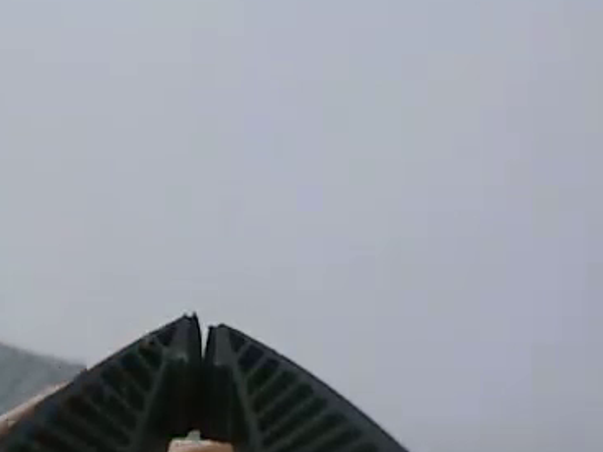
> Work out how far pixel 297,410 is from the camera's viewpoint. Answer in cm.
10.1 cm
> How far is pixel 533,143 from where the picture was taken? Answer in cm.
42.2 cm
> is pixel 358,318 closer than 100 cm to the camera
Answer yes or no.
yes
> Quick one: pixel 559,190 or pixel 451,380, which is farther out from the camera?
pixel 451,380
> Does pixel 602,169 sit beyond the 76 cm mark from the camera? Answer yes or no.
no
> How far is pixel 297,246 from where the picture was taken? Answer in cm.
50.2 cm
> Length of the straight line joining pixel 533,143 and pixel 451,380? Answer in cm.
17.3 cm
